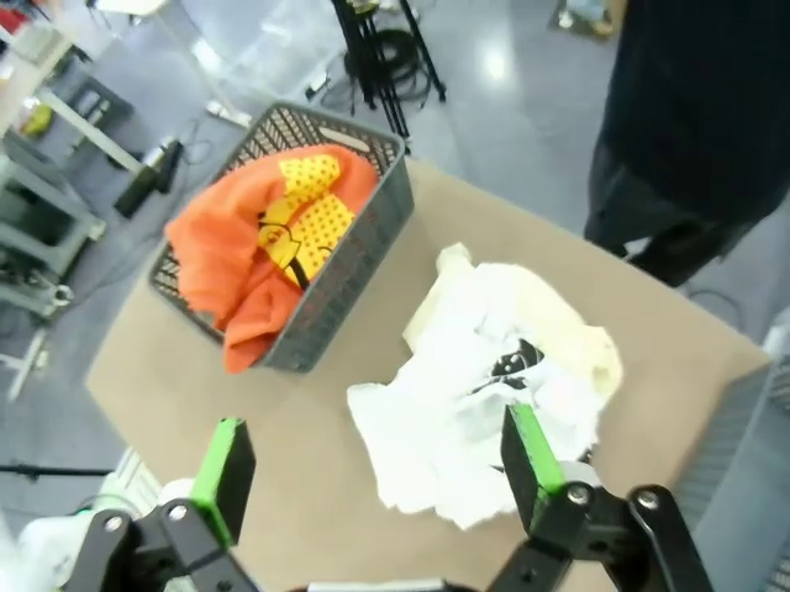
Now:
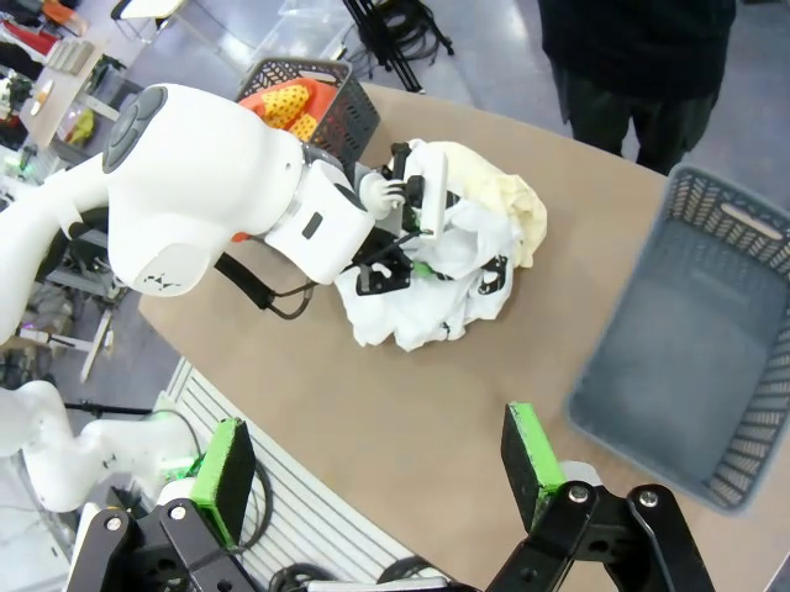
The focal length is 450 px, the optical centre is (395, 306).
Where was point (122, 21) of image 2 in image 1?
[96, 11]
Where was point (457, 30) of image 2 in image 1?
[452, 75]
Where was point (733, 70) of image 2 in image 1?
hidden
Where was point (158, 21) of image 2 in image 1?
[132, 16]
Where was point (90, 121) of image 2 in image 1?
[47, 115]
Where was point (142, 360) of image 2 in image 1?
[76, 392]
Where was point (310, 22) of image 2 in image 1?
[295, 43]
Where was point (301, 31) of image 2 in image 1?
[285, 52]
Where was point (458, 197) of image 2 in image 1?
[540, 354]
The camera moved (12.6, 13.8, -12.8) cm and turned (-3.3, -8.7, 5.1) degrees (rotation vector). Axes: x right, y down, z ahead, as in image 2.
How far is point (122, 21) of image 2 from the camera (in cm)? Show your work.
Same point in image 1: (96, 11)
Lens distortion: too large to triangulate
Estimated depth: about 341.0 cm
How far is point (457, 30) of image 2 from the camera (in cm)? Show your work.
Same point in image 1: (452, 75)
Lens distortion: too large to triangulate
Estimated depth: about 176.0 cm
